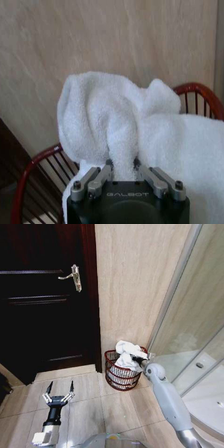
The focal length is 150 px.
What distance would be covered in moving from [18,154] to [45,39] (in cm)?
23.4

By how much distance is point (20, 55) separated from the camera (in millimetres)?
311

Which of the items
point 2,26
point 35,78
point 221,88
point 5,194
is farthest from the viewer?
point 5,194

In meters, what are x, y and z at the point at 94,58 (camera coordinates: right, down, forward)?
(-0.037, -0.089, 0.333)

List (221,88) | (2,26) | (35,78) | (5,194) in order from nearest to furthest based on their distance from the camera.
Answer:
1. (2,26)
2. (35,78)
3. (221,88)
4. (5,194)

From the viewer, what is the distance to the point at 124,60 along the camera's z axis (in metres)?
0.345

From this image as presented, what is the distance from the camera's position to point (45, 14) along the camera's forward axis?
11.29 inches

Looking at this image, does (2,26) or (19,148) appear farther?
(19,148)

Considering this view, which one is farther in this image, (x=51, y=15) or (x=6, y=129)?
(x=6, y=129)

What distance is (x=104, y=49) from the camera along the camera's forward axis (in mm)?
329

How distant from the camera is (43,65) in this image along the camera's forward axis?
0.325m

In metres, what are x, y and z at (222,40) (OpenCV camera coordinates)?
(0.250, -0.121, 0.334)

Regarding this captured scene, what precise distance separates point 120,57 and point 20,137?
29.5 centimetres

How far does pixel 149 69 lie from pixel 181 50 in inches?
3.22

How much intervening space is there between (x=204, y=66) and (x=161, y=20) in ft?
0.505

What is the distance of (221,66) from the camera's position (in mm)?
363

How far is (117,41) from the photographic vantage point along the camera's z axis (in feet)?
1.067

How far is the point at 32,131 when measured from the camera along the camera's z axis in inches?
15.39

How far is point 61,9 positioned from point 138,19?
0.498ft

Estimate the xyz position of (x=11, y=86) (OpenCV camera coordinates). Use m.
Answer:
(-0.221, -0.042, 0.335)

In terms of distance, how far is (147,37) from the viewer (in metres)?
0.330

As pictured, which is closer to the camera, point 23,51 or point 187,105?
point 23,51

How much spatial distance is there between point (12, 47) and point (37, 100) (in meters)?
0.097
